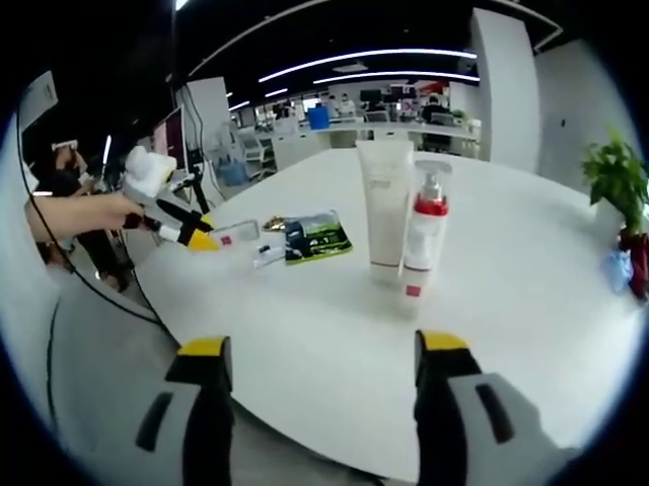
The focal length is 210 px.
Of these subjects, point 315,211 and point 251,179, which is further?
point 251,179

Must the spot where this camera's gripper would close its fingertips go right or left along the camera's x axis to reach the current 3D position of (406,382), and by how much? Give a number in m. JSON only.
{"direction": "right", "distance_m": 0.071}

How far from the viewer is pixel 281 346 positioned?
0.224 metres

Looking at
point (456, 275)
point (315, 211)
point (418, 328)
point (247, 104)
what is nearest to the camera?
point (418, 328)

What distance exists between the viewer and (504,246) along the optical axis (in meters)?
0.291

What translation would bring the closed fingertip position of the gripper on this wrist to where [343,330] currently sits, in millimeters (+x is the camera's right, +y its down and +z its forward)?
(13, 48, 105)

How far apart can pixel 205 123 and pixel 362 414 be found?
16.159ft

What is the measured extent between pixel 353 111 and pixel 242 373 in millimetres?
5412

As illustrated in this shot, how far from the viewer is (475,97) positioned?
10.784 ft

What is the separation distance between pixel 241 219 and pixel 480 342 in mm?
559

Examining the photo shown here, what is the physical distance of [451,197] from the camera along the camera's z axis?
0.470m

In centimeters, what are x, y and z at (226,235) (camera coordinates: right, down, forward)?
(-14.9, -1.0, 30.8)

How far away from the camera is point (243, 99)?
174.12 inches

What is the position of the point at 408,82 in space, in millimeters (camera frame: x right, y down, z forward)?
(2174, -4064, 3957)

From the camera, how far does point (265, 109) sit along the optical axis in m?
4.638

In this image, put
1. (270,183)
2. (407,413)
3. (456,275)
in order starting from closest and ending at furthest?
(407,413)
(456,275)
(270,183)

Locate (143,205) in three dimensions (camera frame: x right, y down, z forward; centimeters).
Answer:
(-25.1, -5.2, 21.6)

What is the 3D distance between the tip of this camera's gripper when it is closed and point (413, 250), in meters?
0.100

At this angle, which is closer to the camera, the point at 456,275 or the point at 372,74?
the point at 456,275

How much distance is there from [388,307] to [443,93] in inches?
231.34

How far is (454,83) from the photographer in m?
3.370

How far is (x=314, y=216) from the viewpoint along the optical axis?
47.3 centimetres

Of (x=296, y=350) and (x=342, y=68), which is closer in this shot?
(x=296, y=350)

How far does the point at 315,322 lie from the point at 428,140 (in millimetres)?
3324

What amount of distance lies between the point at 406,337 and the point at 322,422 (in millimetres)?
129

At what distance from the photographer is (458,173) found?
627 millimetres

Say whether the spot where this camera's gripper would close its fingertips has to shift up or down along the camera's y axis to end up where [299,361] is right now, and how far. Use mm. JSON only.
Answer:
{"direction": "down", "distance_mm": 76}
